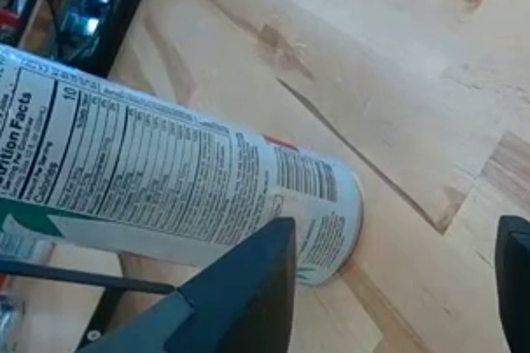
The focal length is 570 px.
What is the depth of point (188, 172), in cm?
19.1
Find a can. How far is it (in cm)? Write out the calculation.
Pixel: (128, 180)
Edges: (109, 250), (159, 101)
Size in the image = sqrt((159 - 109)^2 + (250 - 101)^2) = 157 px
Real size ≈ 5.3 cm
Depth = focal length * real size / size in the image = 570 * 5.3 / 157 = 19.2 cm
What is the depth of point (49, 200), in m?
0.169
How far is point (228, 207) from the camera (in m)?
0.200
